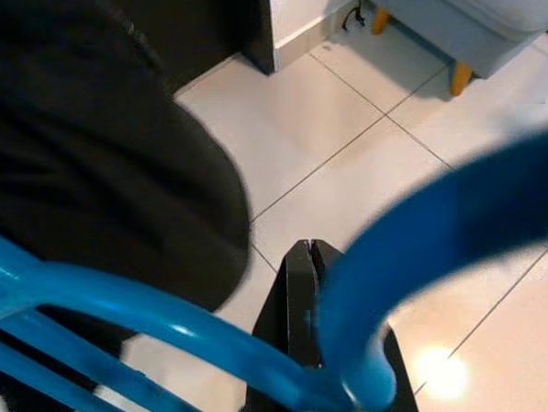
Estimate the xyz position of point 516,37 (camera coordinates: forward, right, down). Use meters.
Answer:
(0.822, 0.548, -0.381)

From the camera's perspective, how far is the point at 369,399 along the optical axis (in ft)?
0.206

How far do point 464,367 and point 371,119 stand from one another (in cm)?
67.6

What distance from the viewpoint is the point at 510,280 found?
897 millimetres

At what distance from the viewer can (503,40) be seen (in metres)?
0.849

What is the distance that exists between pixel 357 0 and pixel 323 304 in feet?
4.263

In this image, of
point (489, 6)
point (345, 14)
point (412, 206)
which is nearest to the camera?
point (412, 206)

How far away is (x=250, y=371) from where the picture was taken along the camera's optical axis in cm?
6.2

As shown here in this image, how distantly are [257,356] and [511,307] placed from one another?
1.016 m

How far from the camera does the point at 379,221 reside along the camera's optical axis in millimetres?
61

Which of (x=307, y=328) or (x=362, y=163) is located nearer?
(x=307, y=328)

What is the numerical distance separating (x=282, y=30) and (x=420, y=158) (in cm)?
53.0

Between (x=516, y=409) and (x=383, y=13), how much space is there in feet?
3.545

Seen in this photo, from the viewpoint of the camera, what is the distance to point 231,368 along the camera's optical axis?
0.061 meters

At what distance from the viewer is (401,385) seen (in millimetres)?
73

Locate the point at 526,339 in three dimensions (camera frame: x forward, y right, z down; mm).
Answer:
(847, 585, 309)

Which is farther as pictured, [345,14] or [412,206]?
[345,14]

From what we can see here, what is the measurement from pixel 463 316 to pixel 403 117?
0.557 meters

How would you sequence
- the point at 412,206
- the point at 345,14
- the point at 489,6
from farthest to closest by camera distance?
1. the point at 345,14
2. the point at 489,6
3. the point at 412,206

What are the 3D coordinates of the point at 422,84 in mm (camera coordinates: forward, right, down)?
(1096, 445, -364)

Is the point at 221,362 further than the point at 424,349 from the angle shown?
No

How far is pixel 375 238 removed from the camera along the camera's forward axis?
6.1 cm

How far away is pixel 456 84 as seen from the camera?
1.043 m
